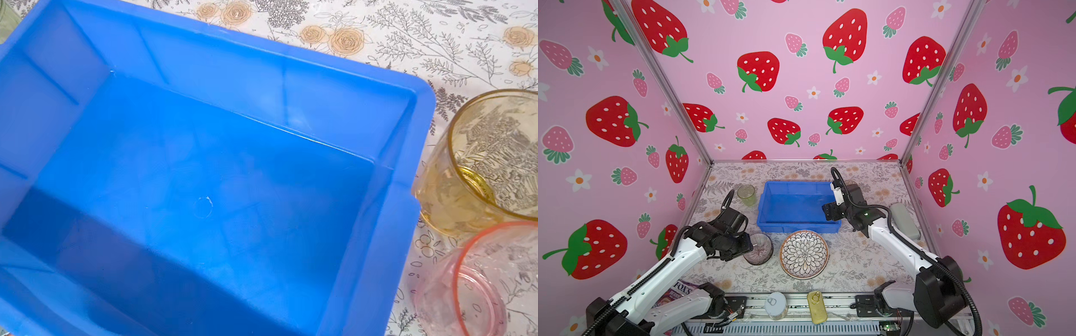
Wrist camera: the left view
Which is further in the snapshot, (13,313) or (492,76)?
(492,76)

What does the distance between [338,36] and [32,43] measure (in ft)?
1.05

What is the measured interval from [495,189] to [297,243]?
17.4 cm

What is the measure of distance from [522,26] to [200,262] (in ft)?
1.34

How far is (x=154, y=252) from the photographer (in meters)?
0.26

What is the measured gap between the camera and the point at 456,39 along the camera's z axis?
33.5 centimetres

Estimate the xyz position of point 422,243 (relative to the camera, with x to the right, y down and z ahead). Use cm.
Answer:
(13.1, 6.2, 25.0)

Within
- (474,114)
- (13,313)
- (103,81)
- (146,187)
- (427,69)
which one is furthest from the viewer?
(103,81)

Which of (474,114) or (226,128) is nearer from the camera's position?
(474,114)

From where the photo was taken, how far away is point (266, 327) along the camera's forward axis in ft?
0.75

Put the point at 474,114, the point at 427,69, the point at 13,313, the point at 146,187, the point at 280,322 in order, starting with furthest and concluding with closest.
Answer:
the point at 427,69 > the point at 146,187 > the point at 280,322 > the point at 474,114 > the point at 13,313

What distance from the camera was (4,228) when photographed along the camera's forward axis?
29.0 cm

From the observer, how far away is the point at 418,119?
18.8 cm

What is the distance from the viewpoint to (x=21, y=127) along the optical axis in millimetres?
285

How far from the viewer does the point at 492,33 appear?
334mm

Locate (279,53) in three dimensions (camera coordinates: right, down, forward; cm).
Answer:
(0.7, -7.9, 22.3)

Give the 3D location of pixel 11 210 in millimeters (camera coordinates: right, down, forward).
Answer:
(-278, 43, 295)

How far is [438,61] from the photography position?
326mm

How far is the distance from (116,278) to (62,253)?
0.220ft

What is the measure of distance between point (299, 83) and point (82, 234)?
251 mm

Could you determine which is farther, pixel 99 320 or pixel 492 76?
pixel 492 76

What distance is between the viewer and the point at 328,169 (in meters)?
0.28

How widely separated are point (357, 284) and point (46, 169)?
0.34 m
